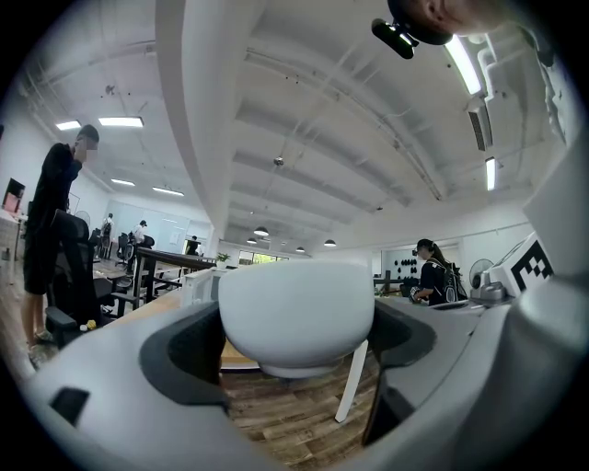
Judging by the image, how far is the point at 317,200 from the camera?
17.094ft

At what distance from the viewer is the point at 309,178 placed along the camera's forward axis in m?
4.17

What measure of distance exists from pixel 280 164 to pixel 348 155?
1790 millimetres

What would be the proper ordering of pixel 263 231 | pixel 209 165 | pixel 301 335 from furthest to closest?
pixel 263 231, pixel 209 165, pixel 301 335

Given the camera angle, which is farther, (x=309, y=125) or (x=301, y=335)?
(x=309, y=125)

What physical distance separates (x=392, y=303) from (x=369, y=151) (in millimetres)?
3673

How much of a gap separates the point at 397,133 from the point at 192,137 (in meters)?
3.14

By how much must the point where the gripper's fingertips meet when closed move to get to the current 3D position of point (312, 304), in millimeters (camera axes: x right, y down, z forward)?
(-1, -24, -53)

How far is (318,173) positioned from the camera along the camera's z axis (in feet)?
12.54

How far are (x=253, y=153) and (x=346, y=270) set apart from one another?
4.06 m

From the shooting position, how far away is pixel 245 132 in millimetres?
2596

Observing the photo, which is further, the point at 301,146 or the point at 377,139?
the point at 301,146

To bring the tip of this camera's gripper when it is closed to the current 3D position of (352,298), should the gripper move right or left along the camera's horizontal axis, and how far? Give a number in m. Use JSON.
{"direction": "right", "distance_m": 0.022}

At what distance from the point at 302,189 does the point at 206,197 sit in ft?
10.19

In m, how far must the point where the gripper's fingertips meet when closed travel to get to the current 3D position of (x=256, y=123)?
3.09

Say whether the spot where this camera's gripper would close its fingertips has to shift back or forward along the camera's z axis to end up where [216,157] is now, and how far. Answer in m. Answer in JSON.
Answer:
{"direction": "forward", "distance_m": 2.092}

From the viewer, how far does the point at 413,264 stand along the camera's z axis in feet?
17.66

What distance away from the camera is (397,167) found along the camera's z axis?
2.94m

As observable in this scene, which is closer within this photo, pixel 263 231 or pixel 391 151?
pixel 391 151

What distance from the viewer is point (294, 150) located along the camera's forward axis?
9.917 feet

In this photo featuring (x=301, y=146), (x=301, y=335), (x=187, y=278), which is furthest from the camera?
(x=301, y=146)

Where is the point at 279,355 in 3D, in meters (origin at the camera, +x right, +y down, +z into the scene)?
(-0.009, 0.064, 0.060)

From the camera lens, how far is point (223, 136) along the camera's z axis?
6.752 feet

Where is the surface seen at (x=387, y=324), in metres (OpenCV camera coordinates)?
(0.055, 0.052, 0.065)

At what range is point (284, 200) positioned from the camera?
527.7cm

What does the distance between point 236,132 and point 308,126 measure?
5.282 feet

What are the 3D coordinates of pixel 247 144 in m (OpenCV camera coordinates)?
(-1.196, -2.266, 2.988)
